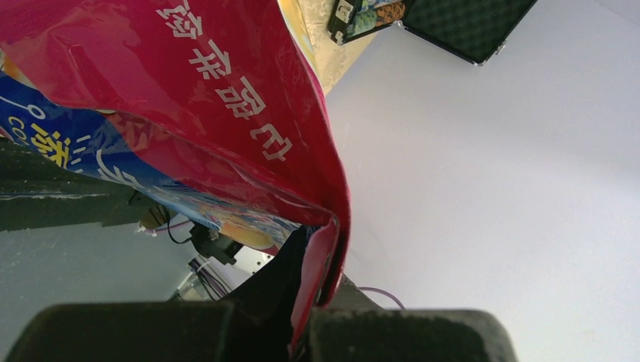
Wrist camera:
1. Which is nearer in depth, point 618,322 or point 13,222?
point 13,222
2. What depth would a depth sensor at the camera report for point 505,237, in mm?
approx. 691 mm
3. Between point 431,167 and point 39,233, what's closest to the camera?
point 39,233
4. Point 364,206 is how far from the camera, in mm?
approx. 766 mm
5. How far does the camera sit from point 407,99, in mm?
approx. 749 mm
